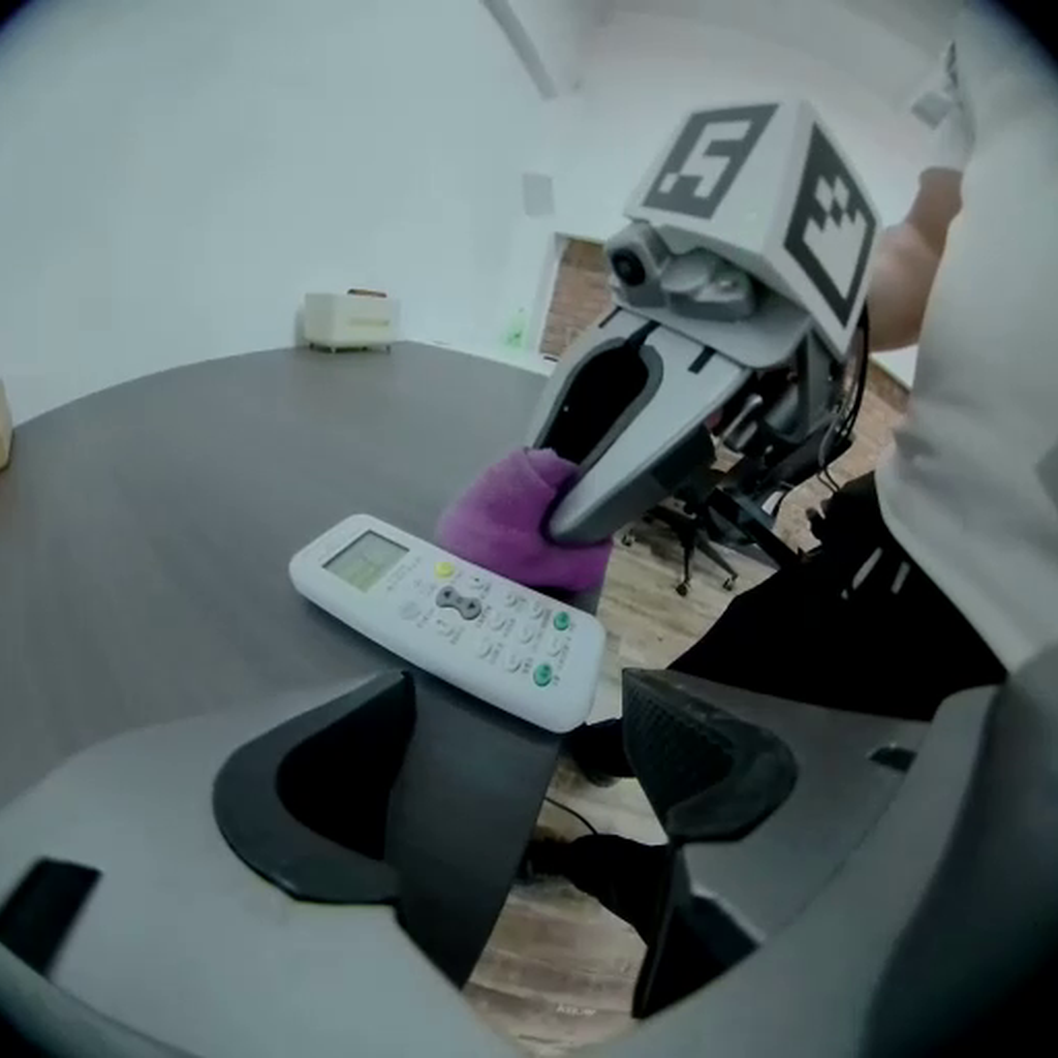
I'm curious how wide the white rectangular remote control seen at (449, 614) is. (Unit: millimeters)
Roughly 44 millimeters
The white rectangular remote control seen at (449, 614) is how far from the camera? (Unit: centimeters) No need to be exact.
Roughly 12 centimeters
